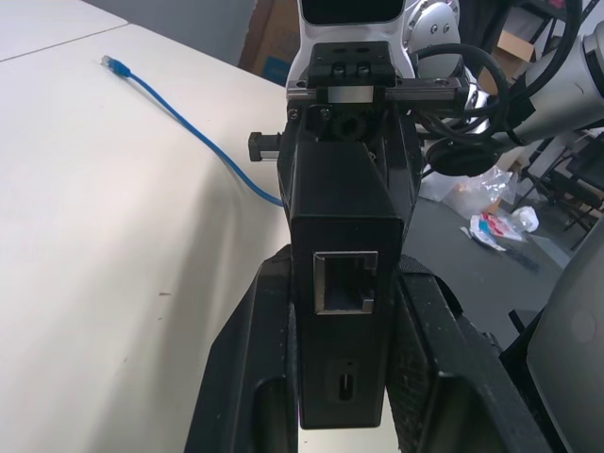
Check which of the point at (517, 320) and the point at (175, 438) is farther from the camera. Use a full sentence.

Depth comparison of the point at (517, 320) and the point at (175, 438): the farther is the point at (517, 320).

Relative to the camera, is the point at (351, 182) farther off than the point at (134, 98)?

nope

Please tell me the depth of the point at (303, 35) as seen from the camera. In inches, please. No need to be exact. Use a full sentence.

Along the camera's viewing axis, the point at (303, 35) is 6 in out.

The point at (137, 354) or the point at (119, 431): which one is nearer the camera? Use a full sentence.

Of the point at (137, 354) and the point at (119, 431), the camera is closer to the point at (119, 431).

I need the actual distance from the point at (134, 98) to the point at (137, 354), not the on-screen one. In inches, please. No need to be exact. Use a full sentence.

The actual distance between the point at (134, 98) and the point at (137, 354) is close to 12 in.

